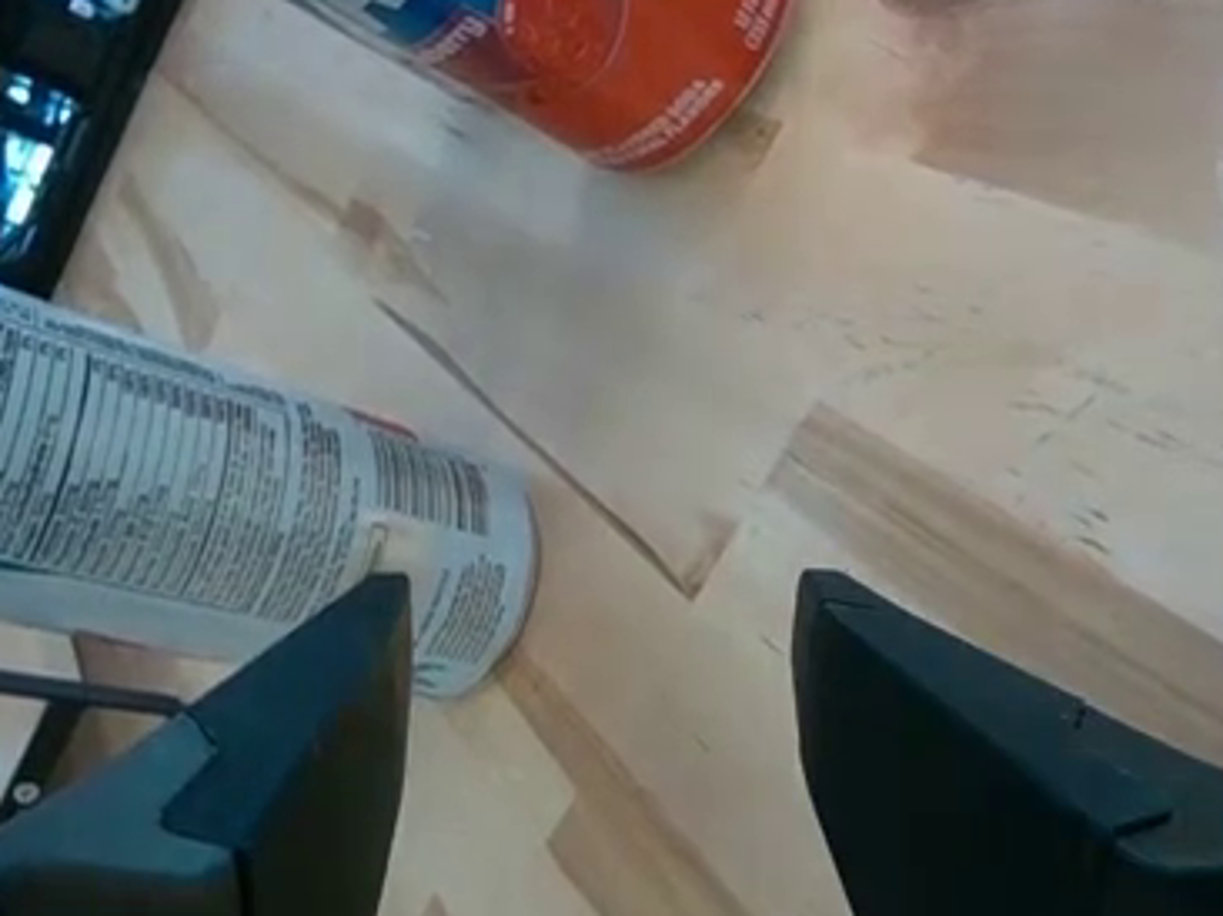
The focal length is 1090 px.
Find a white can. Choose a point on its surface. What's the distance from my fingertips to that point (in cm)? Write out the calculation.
Where the fingertips would meet: pixel (624, 642), depth ≈ 10.9 cm
White can: pixel (95, 486), depth ≈ 17.9 cm
Ahead = object depth - fingertip depth = 17.9 - 10.9 = 7.0 cm
Right of the fingertips ≈ -8.1 cm
Down from the fingertips ≈ -1.4 cm
Distance = √(ahead² + right² + down²) = √(7.0² + (-8.1)² + (-1.4)²) = 10.8 cm
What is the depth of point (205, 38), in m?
0.585
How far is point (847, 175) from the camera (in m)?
0.205
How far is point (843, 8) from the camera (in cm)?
21.8
